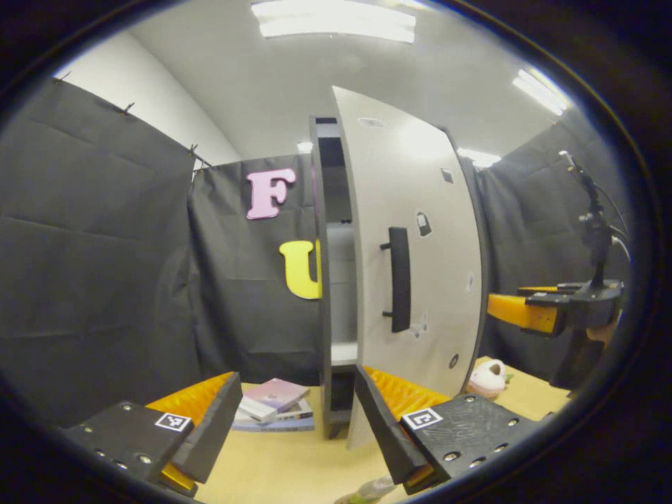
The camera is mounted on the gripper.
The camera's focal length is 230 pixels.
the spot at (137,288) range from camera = 62.6cm
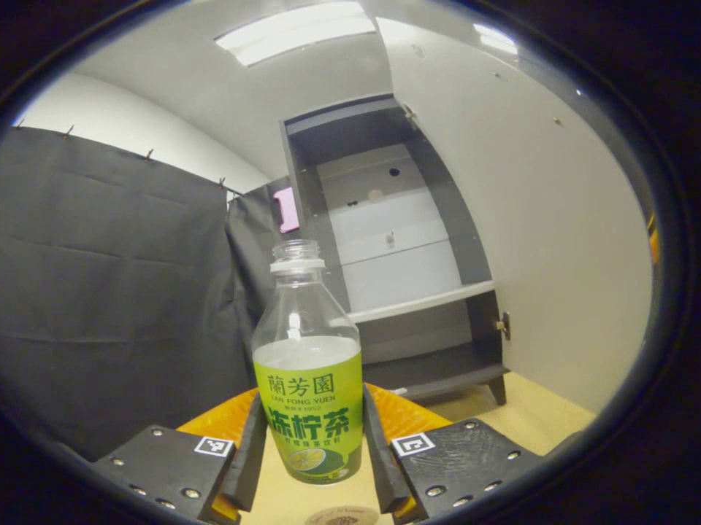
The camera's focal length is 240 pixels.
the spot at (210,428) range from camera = 6.7cm
